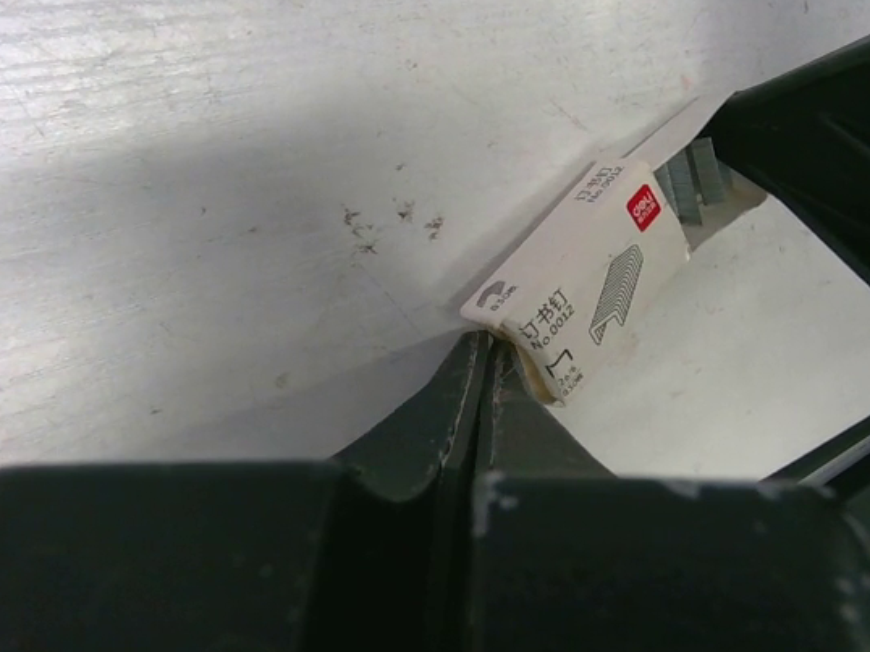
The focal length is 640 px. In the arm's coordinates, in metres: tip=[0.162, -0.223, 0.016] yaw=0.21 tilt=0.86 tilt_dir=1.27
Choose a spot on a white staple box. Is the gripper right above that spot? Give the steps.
White staple box: at (561, 290)
Where the gripper would land: (480, 348)
Error right in the picture ≈ 0.008 m
Error up in the picture ≈ 0.017 m
Picture right, in the arm's axes = (cos(yaw), sin(yaw)) = (cos(0.21), sin(0.21)) = (0.978, 0.208)
Picture up, in the arm's axes = (-sin(yaw), cos(yaw)) = (-0.208, 0.978)
Move = error right * picture right + error up * picture up = 0.008 * (0.978, 0.208) + 0.017 * (-0.208, 0.978) = (0.004, 0.018) m
Target = tip + move = (0.162, -0.223) + (0.004, 0.018) = (0.166, -0.205) m
Distance to move = sqrt(0.004^2 + 0.018^2) = 0.018 m
Lined up (within 0.02 m)? 0.018 < 0.02, so yes
